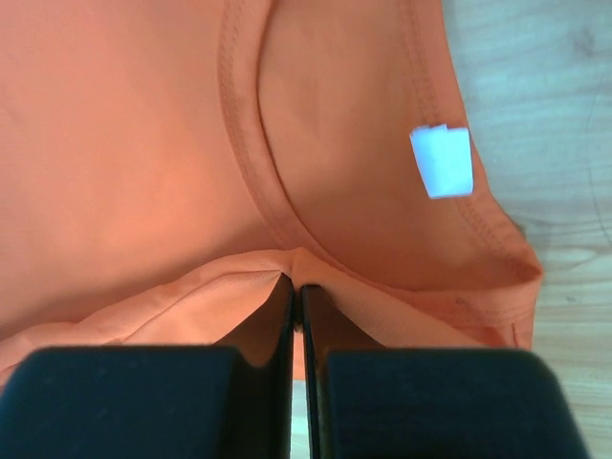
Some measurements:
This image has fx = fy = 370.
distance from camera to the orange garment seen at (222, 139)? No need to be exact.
Approximately 15 cm
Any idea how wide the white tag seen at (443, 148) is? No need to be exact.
Approximately 2 cm
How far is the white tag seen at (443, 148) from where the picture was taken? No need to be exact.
Approximately 13 cm
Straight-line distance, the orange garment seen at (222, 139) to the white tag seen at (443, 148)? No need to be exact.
Approximately 9 cm
